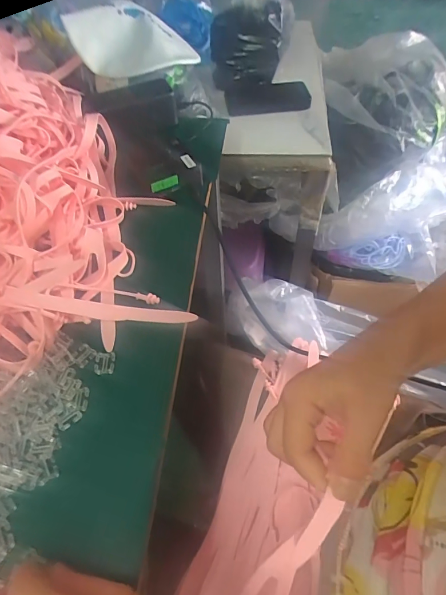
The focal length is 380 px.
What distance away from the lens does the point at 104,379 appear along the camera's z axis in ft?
1.081

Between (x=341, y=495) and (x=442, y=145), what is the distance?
0.982 metres

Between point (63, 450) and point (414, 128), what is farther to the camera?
point (414, 128)

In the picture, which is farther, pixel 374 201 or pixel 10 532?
pixel 374 201

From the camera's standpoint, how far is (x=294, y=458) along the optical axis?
252mm

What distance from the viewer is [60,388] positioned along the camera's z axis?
32.1 centimetres

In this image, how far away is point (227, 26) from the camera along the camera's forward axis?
71.6 centimetres

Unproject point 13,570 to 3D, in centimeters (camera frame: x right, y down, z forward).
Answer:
(-13.5, 17.5, 24.7)

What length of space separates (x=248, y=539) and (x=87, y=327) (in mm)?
260

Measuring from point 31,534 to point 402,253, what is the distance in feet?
3.099

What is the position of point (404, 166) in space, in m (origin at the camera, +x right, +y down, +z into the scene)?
(0.395, -0.284, 0.834)

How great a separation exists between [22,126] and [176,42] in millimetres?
337

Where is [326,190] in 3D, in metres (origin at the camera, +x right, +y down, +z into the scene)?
(0.187, -0.193, 0.692)

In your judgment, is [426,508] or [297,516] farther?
[297,516]

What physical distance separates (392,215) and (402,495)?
0.671 meters

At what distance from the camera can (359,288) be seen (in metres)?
1.004

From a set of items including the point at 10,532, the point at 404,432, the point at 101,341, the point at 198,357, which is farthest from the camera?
the point at 198,357

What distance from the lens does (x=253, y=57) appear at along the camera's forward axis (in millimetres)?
732

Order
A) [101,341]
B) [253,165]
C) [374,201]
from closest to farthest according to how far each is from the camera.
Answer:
[101,341] < [253,165] < [374,201]

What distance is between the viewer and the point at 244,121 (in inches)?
27.68

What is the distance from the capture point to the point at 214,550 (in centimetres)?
39.4

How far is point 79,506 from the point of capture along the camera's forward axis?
0.910 ft

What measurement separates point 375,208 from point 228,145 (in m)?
0.383
